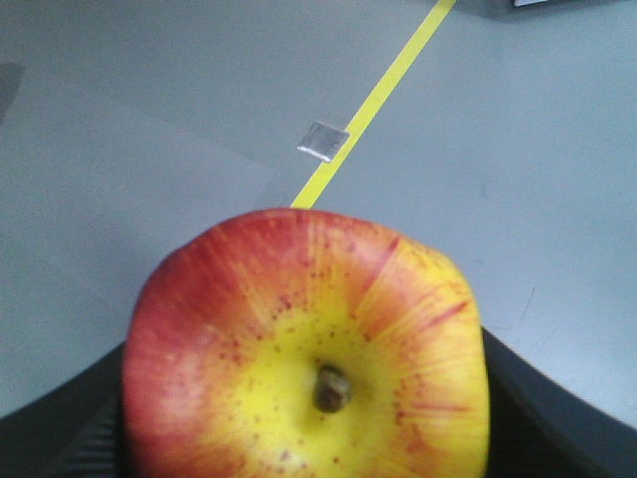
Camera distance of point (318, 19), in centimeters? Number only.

168.3

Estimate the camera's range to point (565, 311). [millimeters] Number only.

1069

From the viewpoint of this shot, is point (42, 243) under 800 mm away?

no

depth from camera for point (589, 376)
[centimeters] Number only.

99.7

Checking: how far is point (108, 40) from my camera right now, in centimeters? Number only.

180.0

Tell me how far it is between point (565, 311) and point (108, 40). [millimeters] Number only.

1712

